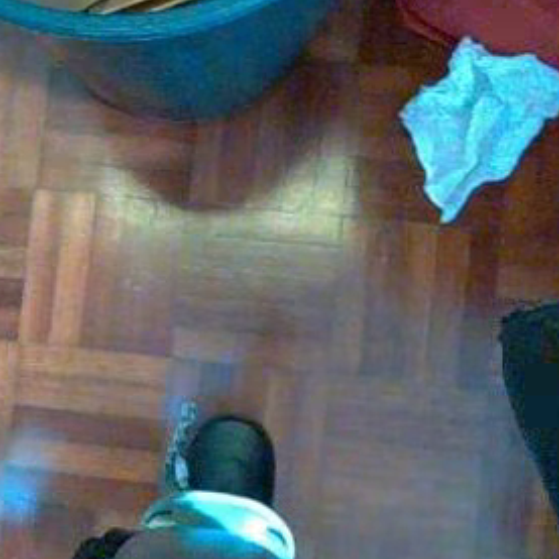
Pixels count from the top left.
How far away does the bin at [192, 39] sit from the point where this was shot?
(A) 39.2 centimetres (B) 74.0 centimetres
(A) 39.2 centimetres
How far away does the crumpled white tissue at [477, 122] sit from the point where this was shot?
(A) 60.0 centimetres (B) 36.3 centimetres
(A) 60.0 centimetres
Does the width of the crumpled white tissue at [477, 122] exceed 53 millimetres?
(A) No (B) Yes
(B) Yes
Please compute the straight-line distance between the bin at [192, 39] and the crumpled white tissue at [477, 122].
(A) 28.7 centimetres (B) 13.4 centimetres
(A) 28.7 centimetres
